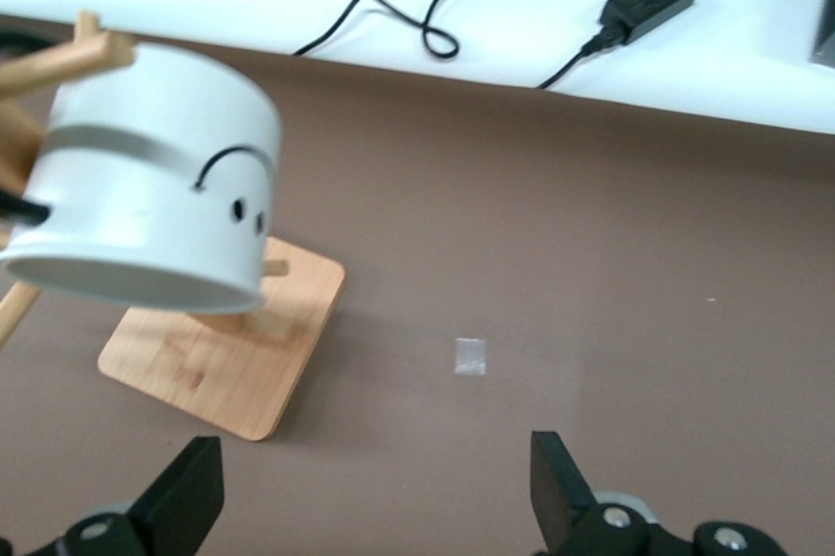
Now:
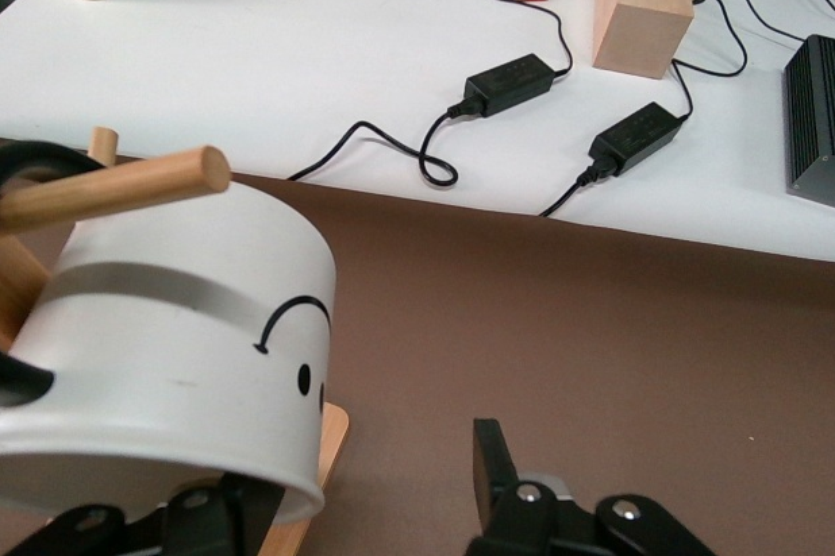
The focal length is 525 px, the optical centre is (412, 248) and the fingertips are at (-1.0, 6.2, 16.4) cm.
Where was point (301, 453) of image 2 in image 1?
[236, 263]
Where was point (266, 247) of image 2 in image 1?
[203, 107]
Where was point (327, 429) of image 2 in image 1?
[326, 278]
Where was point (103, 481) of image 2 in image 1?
[105, 277]
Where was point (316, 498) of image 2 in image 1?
[251, 296]
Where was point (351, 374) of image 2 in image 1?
[348, 234]
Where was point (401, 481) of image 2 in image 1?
[389, 323]
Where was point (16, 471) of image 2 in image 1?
[47, 269]
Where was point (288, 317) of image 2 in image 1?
[222, 163]
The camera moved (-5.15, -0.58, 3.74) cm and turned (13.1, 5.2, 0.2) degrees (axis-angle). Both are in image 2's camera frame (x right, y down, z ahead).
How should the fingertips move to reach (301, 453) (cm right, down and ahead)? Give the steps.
Same point in image 1: (236, 263)
Lens distortion: small
Without the rotation = (236, 263) rotated by (-13.1, -5.2, -0.2) degrees = (174, 390)
Parallax in x = 174 − 301 = -127 px
Pixels from centre = 174 − 412 = -238 px
Depth = (focal length × move right − pixels from centre × move ahead) / parallax = (525 × (-5.15) − (-238) × 3.74) / (-127) = (-2703.75 − (-890.12)) / (-127) = -1813.63 / (-127) = 14.3 cm
Right of the camera = (x − centre x) × depth / focal length = (301 − 412) × 14.3 / 525 = -3.0 cm
Down from the camera = (y − centre y) × depth / focal length = (453 − 248) × 14.3 / 525 = 5.6 cm
Offset = (right, down, depth) − fingertips = (-3.0, 5.6, 14.3) − (-1.0, 6.2, 16.4) = (-2.0, -0.6, -2.1) cm
Between the fingers? yes
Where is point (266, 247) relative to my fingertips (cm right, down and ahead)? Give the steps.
Same point in image 1: (203, 107)
Lens distortion: small
Without the rotation = (203, 107) rotated by (-13.1, -5.2, -0.2) degrees = (154, 228)
Parallax in x = 154 − 266 = -112 px
Pixels from centre = 154 − 412 = -258 px
Depth = (focal length × move right − pixels from centre × move ahead) / parallax = (525 × (-5.15) − (-258) × 3.74) / (-112) = (-2703.75 − (-964.92)) / (-112) = -1738.83 / (-112) = 15.5 cm
Right of the camera = (x − centre x) × depth / focal length = (266 − 412) × 15.5 / 525 = -4.3 cm
Down from the camera = (y − centre y) × depth / focal length = (247 − 248) × 15.5 / 525 = 0.0 cm
Offset = (right, down, depth) − fingertips = (-4.3, 0.0, 15.5) − (-1.0, 6.2, 16.4) = (-3.3, -6.2, -0.9) cm
Between the fingers? no
